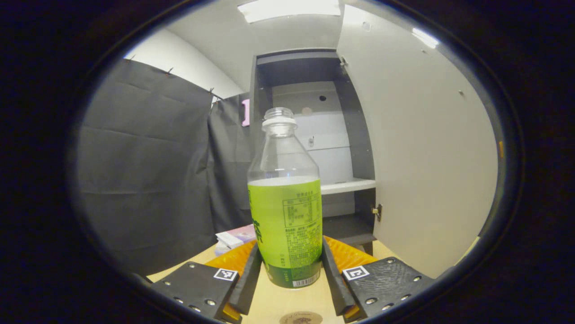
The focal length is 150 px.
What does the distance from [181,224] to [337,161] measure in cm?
49.9

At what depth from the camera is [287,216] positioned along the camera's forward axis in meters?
0.082

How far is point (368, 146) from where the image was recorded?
19.7cm

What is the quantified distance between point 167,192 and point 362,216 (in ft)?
1.685

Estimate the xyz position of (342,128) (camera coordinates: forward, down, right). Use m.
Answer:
(0.302, -0.093, 0.126)

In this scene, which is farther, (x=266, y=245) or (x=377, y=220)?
(x=377, y=220)

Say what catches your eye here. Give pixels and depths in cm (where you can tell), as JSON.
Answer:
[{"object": "pale wood-grain worktop", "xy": [287, 299]}, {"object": "bottle", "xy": [285, 198], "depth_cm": 8.1}]

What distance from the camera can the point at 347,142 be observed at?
0.978 feet

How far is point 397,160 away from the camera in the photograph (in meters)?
0.121

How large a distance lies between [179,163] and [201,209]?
192 millimetres

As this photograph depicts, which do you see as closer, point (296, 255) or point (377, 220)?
point (296, 255)

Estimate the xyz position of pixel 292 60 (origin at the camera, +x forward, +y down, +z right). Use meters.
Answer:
(0.224, -0.242, 0.011)

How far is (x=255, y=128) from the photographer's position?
199mm

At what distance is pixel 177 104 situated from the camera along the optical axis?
14.76 inches

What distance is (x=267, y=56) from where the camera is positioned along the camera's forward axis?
226 millimetres

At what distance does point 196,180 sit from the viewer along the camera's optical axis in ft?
1.397

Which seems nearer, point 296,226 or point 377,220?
point 296,226

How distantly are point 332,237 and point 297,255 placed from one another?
0.145 metres
